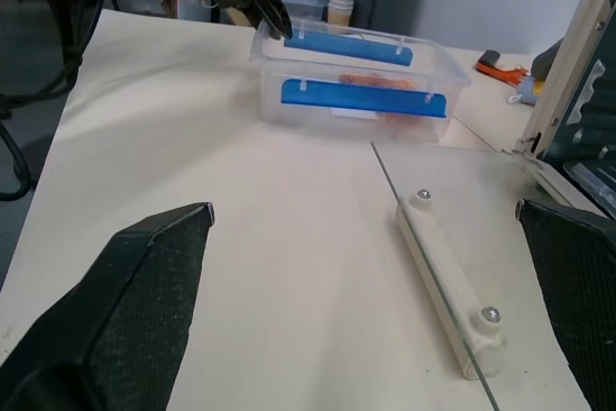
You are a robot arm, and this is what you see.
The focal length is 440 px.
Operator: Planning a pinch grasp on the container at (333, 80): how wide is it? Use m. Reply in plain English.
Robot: From the image, the width of the container at (333, 80) is estimated at 0.182 m.
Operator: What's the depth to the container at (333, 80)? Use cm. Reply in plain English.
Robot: The range from the camera to the container at (333, 80) is 38.4 cm.
